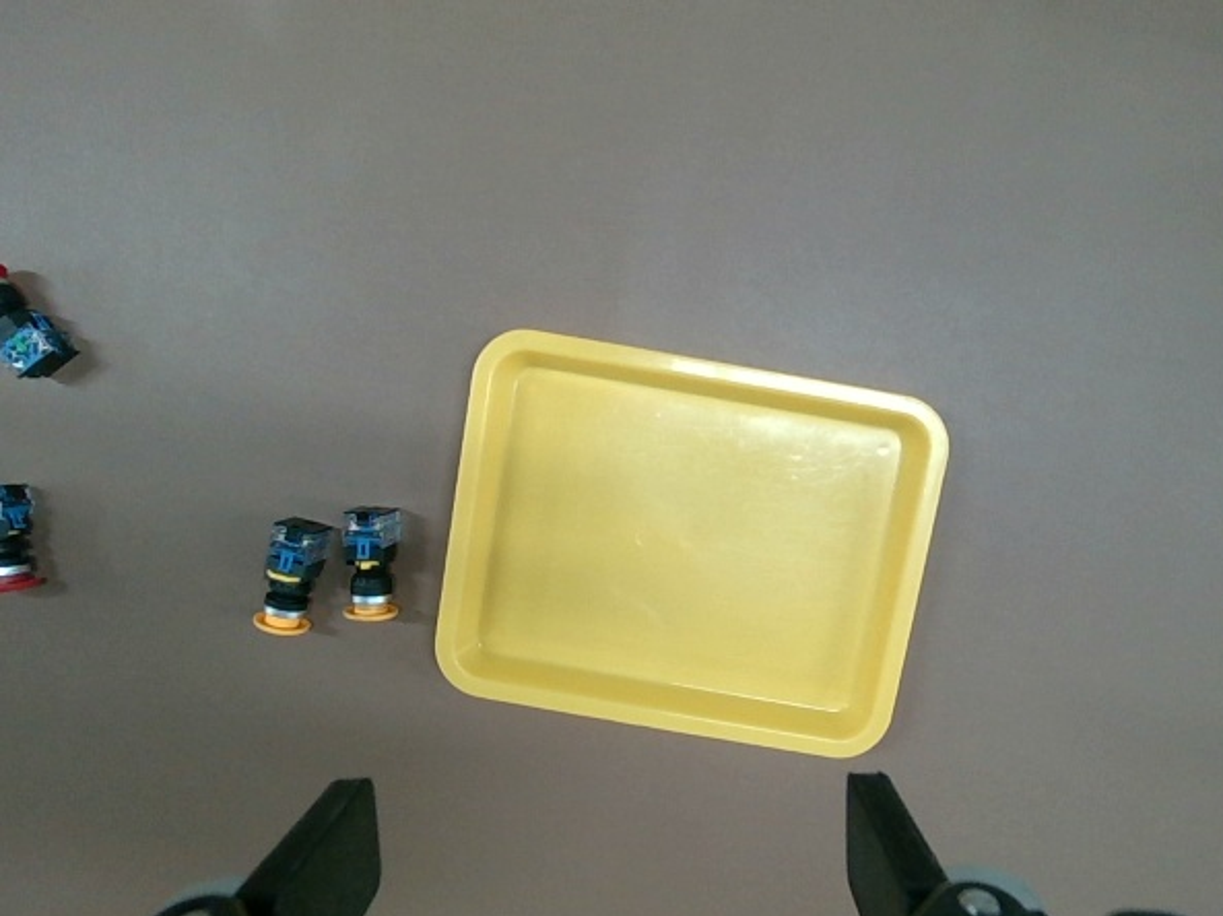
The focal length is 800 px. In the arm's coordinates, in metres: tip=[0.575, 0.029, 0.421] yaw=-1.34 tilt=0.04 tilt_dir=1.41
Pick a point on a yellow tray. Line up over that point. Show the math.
Yellow tray: at (689, 537)
Where the gripper would land: (668, 522)
Offset right in the picture ≈ 0.016 m
Offset up in the picture ≈ -0.011 m
Picture right, in the arm's axes = (cos(yaw), sin(yaw)) = (cos(-1.34), sin(-1.34)) = (0.229, -0.973)
Picture up, in the arm's axes = (-sin(yaw), cos(yaw)) = (0.973, 0.229)
Move = offset right * picture right + offset up * picture up = 0.016 * (0.229, -0.973) + (-0.011) * (0.973, 0.229) = (-0.007, -0.018) m
Target = tip + move = (0.575, 0.029) + (-0.007, -0.018) = (0.568, 0.011) m
Length of the move = sqrt((-0.007)^2 + (-0.018)^2) = 0.019 m
Lined up to begin with (within 0.02 m)? 0.019 < 0.02, so yes
